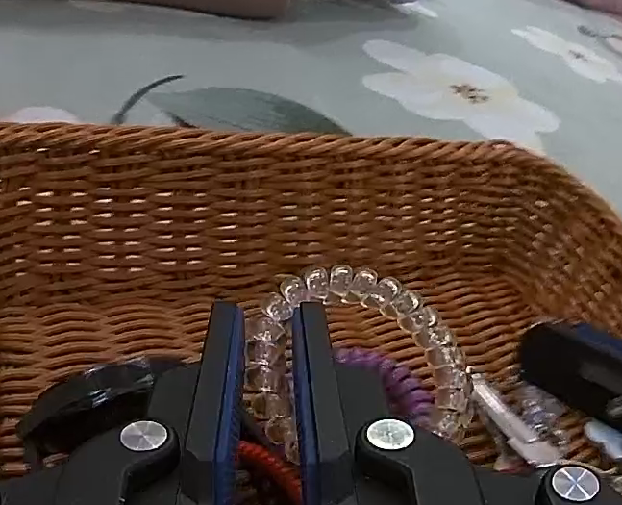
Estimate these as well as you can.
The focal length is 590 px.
What's the depth of point column 546, row 450 in this frame (inches)? Tell me briefly. Answer: 7.6 in, roughly.
What's the depth of point column 429, row 248 in this frame (inches)? Tell me briefly. Answer: 10.7 in, roughly.
What's the depth of point column 231, row 8 in this frame (inches)? Tell me briefly. Answer: 20.1 in, roughly.
